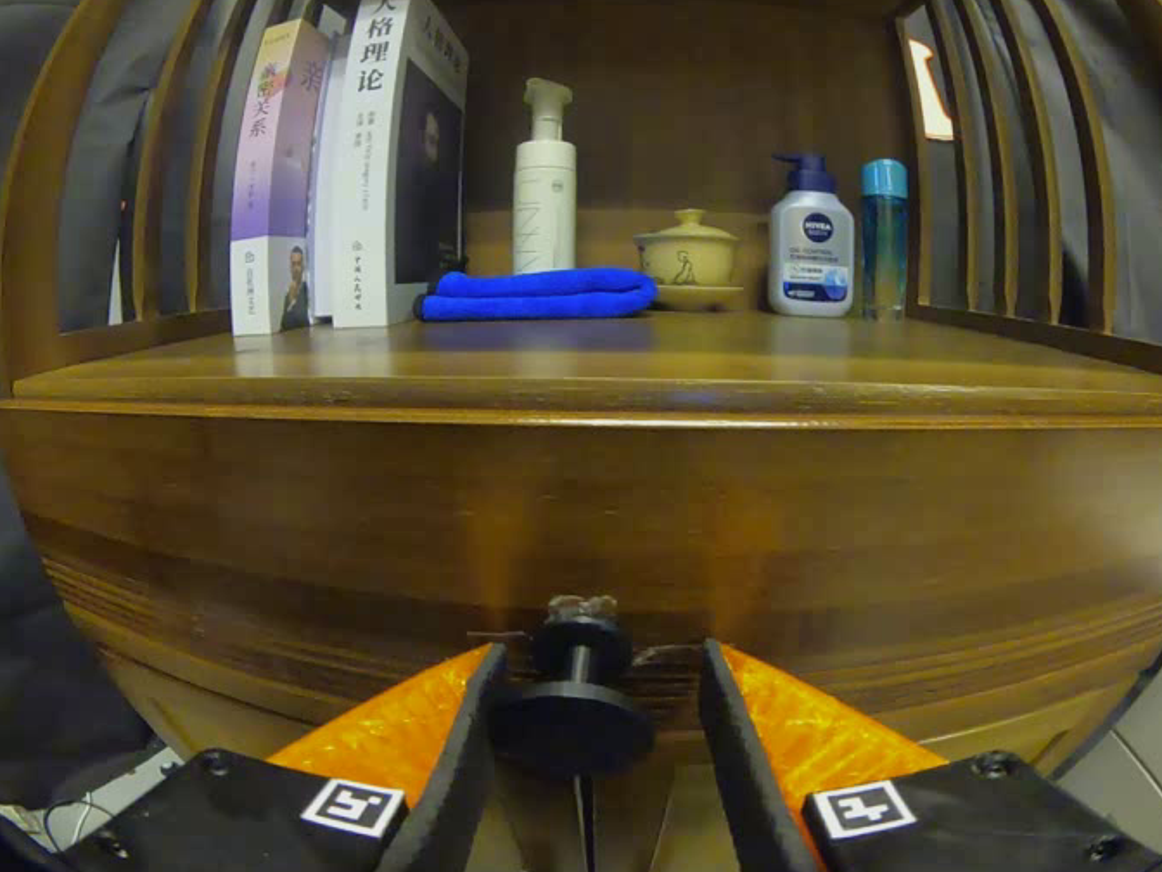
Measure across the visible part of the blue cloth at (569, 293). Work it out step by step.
True size ≈ 13.5 cm
Edge pixels: (424, 297), (655, 291)
Size in the image = √((655 - 424)² + (297 - 291)²) = 231 px
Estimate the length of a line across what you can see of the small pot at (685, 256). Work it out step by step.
True size ≈ 6.7 cm
Edge pixels: (638, 245), (733, 249)
Size in the image = √((733 - 638)² + (249 - 245)²) = 95 px
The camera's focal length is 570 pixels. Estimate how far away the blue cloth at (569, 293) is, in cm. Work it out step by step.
Distance from the camera = focal length · true size / size in the image = 570 · 13.5 / 231 = 33.3 cm
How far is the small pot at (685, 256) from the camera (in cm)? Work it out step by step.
Distance from the camera = focal length · true size / size in the image = 570 · 6.7 / 95 = 40.2 cm
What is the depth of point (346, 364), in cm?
16.6
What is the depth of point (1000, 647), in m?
0.149
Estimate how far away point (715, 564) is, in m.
0.139
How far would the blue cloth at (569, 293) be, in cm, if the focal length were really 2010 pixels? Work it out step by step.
Distance from the camera = focal length · true size / size in the image = 2010 · 13.5 / 231 = 117.5 cm
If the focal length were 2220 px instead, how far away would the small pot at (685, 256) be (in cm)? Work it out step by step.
Distance from the camera = focal length · true size / size in the image = 2220 · 6.7 / 95 = 156.6 cm
